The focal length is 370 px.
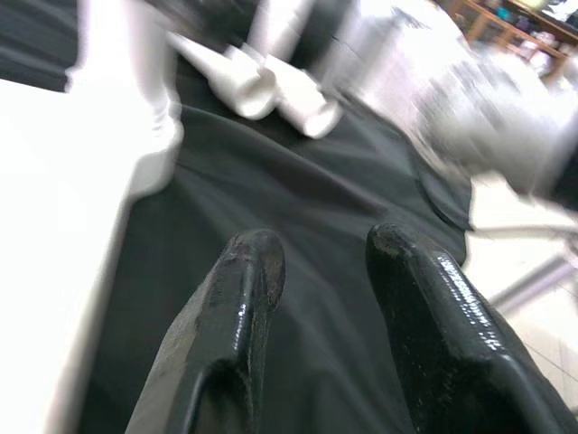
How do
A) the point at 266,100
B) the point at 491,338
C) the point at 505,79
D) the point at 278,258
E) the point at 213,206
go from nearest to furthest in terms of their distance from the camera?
the point at 491,338 < the point at 278,258 < the point at 505,79 < the point at 213,206 < the point at 266,100

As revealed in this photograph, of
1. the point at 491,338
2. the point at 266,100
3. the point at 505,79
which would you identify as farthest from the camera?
the point at 266,100

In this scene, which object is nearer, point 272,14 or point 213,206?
point 272,14

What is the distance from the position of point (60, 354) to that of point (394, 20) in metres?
0.182

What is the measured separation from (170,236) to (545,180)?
0.584 feet

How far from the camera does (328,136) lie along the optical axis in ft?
1.139

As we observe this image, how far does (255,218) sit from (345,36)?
118mm

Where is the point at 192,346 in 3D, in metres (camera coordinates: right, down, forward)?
(-0.016, 0.021, 0.058)

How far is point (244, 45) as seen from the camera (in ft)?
0.589

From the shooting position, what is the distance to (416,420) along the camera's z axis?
6.7cm

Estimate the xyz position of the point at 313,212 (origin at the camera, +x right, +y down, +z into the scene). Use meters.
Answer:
(0.015, -0.003, 0.256)

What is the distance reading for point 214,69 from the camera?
0.299 meters

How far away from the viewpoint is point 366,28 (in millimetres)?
154

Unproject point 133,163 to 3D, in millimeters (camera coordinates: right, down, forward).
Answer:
(-87, -29, 199)

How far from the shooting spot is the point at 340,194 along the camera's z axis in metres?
0.276

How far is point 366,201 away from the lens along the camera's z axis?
0.282 metres

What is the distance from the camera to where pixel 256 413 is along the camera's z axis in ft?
0.210

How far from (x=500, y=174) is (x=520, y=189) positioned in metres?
0.011

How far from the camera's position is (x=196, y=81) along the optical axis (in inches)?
12.63

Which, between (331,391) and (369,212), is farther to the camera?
(369,212)

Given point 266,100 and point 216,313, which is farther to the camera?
point 266,100

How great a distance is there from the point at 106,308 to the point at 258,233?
3.60 inches

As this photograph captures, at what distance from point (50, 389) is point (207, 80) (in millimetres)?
270
